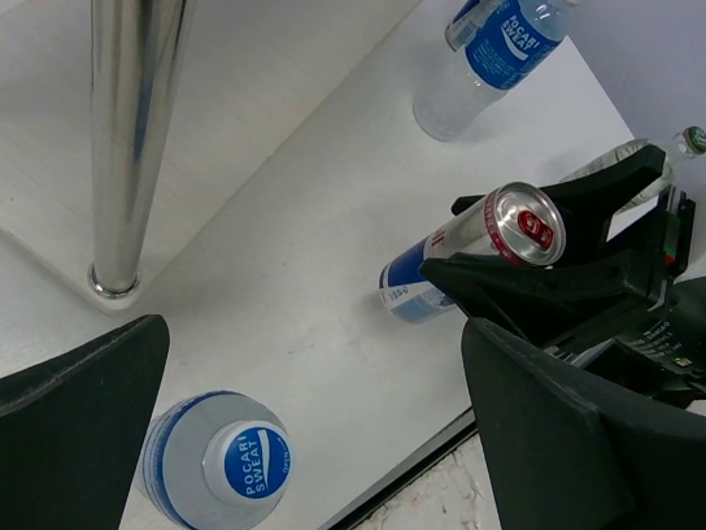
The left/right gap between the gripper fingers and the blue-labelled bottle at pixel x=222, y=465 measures 33 mm to the left.
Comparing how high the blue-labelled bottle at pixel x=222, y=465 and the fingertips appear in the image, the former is lower.
